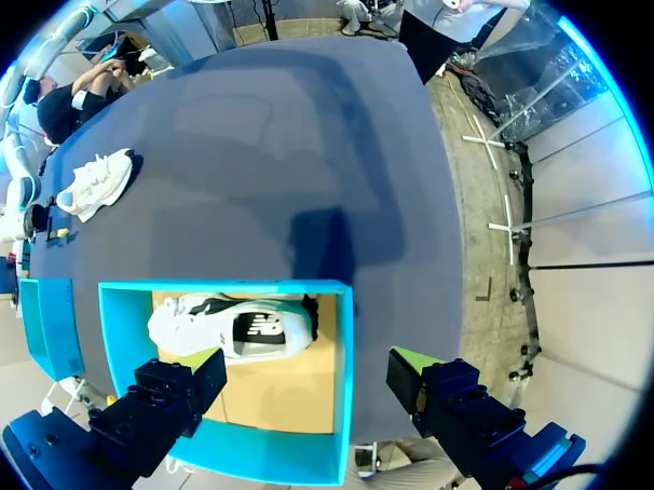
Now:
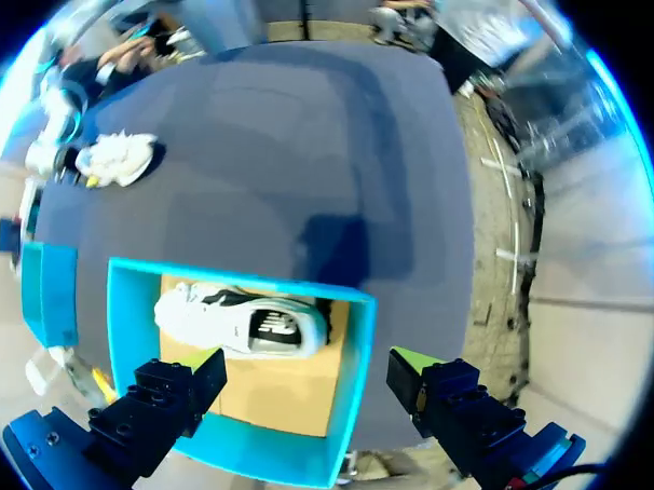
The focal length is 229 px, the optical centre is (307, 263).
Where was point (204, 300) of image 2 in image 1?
[191, 311]
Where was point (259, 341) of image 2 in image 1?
[249, 345]
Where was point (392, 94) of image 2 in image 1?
[361, 82]
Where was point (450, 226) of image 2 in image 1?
[434, 207]
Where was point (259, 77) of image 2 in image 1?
[227, 83]
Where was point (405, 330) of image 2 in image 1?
[399, 318]
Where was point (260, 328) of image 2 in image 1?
[249, 332]
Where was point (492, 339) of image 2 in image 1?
[497, 312]
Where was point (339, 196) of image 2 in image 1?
[316, 191]
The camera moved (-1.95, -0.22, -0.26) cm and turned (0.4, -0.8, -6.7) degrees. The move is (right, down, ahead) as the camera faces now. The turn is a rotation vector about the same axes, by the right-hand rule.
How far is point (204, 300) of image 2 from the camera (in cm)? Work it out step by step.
In image 1: (191, 311)
Lens distortion: too large to triangulate
Estimated depth: about 30.6 cm
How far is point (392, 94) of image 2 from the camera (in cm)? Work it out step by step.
In image 1: (361, 82)
Lens distortion: too large to triangulate
Estimated depth: about 37.8 cm
